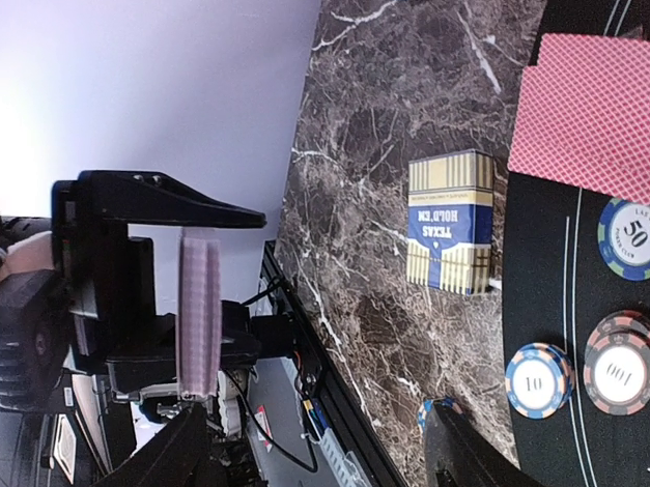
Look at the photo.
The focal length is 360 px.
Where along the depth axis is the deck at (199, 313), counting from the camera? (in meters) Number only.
0.117
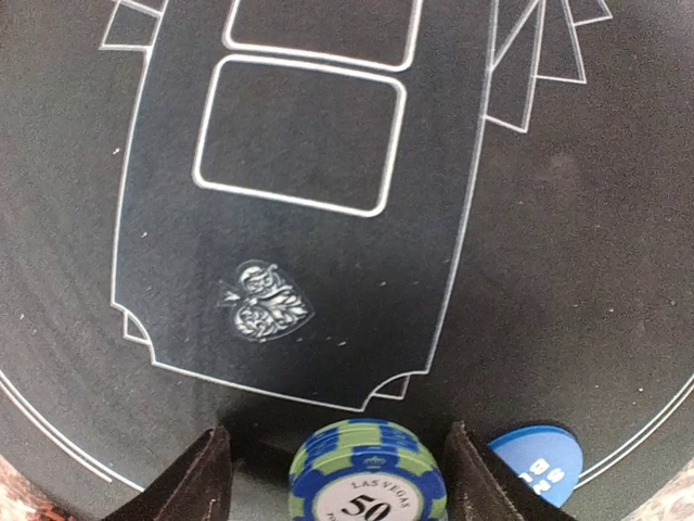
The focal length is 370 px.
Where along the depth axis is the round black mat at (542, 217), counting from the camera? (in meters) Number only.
0.083
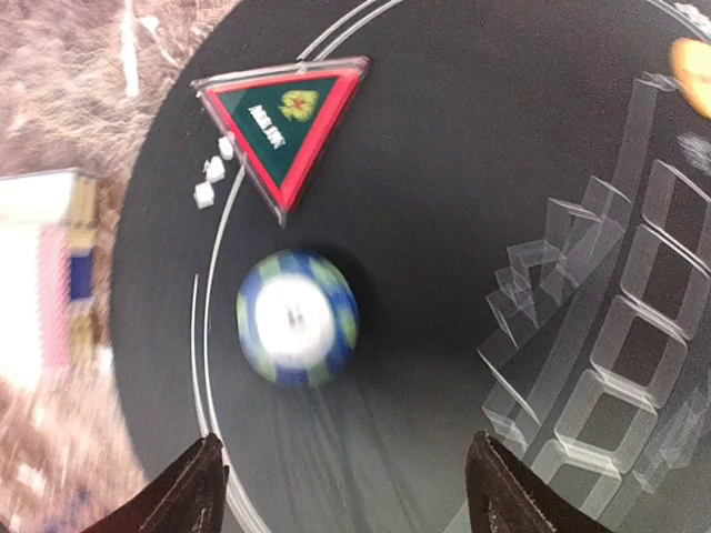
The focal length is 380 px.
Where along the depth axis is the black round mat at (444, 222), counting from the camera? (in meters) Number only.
0.139
